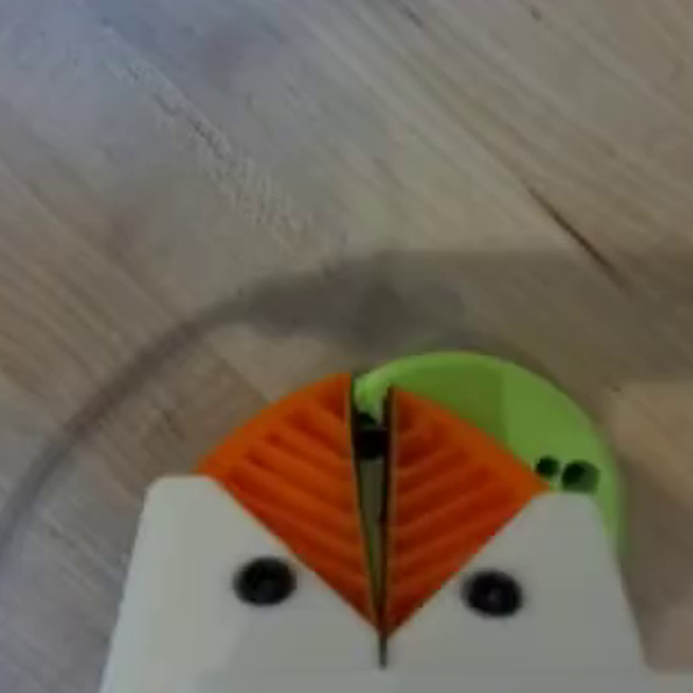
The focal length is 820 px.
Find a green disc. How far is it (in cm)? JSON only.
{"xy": [534, 417], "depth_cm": 20.5}
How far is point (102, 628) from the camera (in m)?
0.236
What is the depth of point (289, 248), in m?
0.226
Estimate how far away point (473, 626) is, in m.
0.137
